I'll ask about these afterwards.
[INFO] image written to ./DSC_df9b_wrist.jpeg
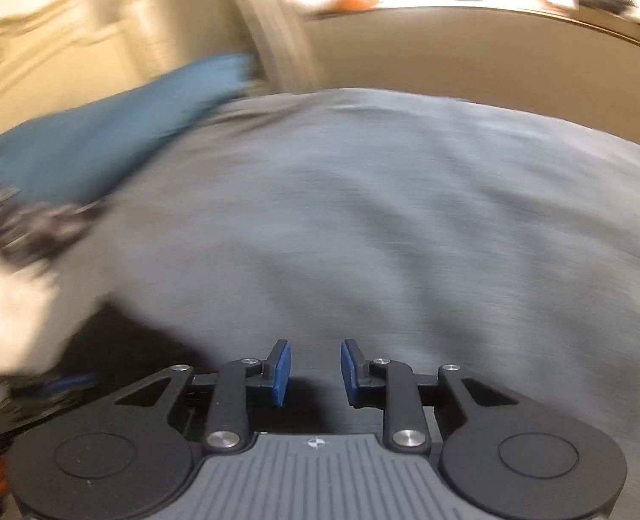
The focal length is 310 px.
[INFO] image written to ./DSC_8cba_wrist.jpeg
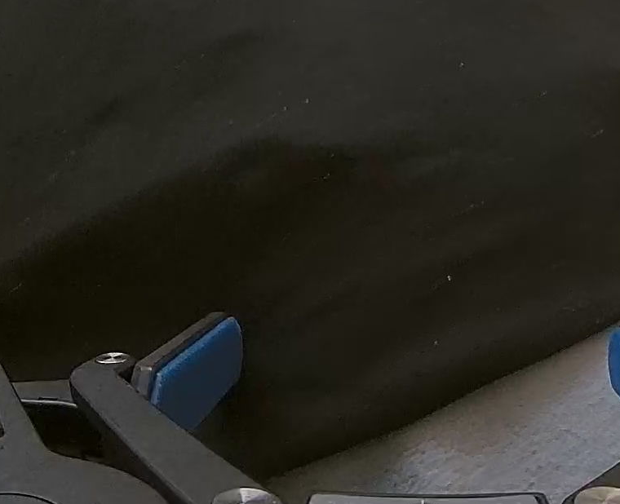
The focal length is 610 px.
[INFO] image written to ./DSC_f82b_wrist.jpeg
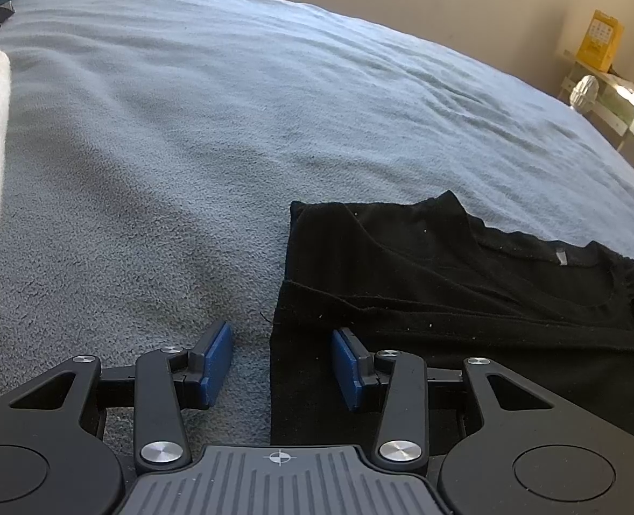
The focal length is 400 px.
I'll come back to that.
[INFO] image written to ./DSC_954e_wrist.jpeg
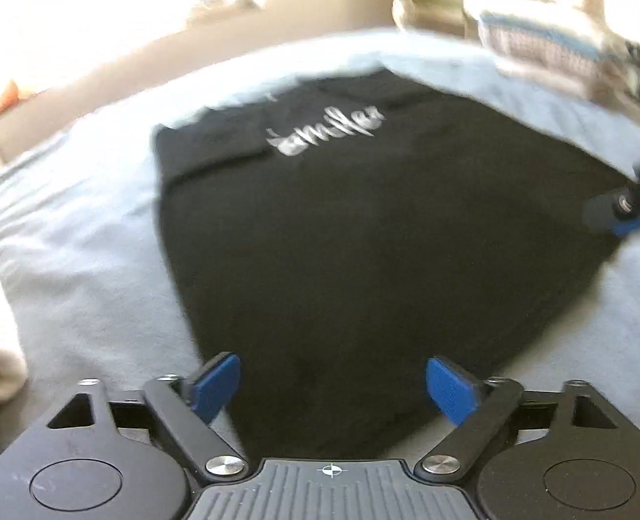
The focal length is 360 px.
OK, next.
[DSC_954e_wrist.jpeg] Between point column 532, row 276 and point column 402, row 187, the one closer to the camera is point column 532, row 276.
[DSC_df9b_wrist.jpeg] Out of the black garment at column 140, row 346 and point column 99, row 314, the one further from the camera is point column 99, row 314.
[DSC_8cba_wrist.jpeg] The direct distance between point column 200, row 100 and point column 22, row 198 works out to 6.5 cm.
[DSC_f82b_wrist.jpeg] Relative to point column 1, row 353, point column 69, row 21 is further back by 23.7 cm.
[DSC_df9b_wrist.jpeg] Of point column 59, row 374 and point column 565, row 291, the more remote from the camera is point column 59, row 374.
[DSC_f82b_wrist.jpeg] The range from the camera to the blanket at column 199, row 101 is 27.6 cm.
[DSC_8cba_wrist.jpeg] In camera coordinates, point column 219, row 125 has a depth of 18.3 cm.
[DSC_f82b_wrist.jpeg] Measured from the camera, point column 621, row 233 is 37.5 cm away.
